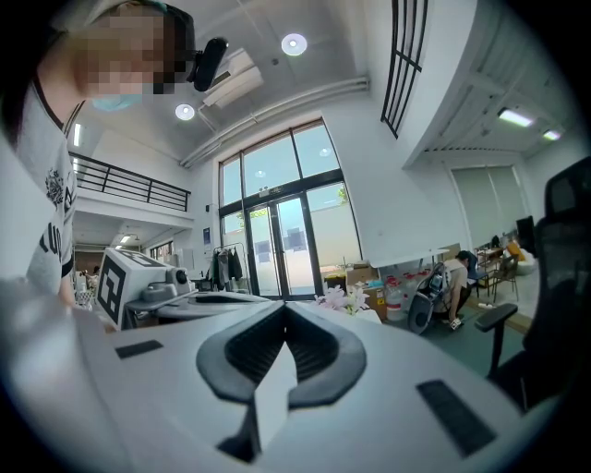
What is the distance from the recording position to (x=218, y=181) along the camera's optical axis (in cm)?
370.1

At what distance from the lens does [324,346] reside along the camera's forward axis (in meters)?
0.06

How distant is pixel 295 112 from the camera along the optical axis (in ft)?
9.20

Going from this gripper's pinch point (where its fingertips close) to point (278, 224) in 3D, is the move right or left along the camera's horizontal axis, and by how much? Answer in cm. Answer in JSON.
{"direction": "left", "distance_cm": 19.4}

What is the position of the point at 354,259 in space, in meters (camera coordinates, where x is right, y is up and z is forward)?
(1.300, -0.453, 2.547)

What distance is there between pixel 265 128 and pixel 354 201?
282.4 centimetres

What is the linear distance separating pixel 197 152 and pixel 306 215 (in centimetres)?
372.4

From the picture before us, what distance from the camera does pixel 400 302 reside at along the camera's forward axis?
1388 mm

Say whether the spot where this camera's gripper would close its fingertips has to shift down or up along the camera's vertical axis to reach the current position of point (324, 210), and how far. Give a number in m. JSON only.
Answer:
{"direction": "up", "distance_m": 0.590}

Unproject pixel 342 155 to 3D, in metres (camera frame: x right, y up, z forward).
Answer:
(1.114, 1.630, 2.506)

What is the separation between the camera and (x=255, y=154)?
3.48 m

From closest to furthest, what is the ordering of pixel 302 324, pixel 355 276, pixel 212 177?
1. pixel 302 324
2. pixel 355 276
3. pixel 212 177

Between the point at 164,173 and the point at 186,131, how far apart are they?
134.7 cm

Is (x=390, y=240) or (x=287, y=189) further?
(x=287, y=189)

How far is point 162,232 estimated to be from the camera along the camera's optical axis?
12.200ft

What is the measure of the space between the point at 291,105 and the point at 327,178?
6.553ft

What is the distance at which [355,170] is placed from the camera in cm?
239.0

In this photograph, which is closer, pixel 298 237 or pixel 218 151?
pixel 298 237

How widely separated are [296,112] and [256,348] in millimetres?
4162

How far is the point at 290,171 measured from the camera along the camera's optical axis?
3097 mm

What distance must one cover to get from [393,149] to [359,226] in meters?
1.72

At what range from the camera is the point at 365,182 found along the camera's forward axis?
2.31 metres

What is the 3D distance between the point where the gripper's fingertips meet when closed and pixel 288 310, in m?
0.01

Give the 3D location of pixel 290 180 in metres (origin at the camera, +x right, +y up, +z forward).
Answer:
(0.072, 1.269, 3.079)

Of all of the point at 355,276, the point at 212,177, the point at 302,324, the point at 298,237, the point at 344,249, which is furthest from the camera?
the point at 212,177

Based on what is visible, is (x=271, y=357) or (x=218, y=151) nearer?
(x=271, y=357)

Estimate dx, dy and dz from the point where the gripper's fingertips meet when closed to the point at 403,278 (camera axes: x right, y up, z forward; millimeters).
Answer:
(1608, -537, 1460)
